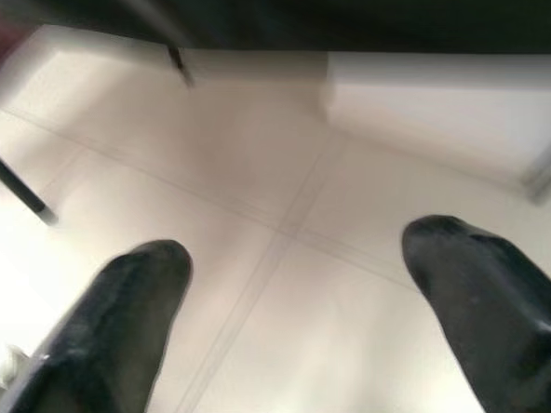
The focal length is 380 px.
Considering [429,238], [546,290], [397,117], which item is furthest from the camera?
[397,117]

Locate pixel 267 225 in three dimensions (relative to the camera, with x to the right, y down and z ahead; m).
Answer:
(-0.017, 0.042, 0.842)

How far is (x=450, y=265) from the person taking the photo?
0.262 ft

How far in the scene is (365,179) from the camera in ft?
2.886

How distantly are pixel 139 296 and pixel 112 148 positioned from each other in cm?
95.0

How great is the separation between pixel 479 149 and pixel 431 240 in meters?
0.861

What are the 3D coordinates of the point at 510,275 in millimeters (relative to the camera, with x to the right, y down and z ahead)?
(41, 12, 67)

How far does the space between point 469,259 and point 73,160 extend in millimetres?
1000

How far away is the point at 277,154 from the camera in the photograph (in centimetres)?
91.3

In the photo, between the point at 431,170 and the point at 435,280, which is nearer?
the point at 435,280

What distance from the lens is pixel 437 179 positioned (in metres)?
0.881

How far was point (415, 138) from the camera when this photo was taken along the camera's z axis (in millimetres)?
872

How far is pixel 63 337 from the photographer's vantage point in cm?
6.1

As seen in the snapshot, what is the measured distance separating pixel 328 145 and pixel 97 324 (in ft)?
2.926

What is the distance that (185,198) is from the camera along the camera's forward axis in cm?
86.4

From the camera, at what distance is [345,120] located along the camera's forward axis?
0.949 meters

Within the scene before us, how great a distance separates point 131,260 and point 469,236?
0.071m

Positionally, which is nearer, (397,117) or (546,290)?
(546,290)

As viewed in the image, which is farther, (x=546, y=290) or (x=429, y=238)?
(x=429, y=238)

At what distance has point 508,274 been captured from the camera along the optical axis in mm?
67

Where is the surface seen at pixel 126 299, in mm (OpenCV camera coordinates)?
(-27, 17, 67)

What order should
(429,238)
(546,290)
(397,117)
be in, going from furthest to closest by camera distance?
(397,117)
(429,238)
(546,290)
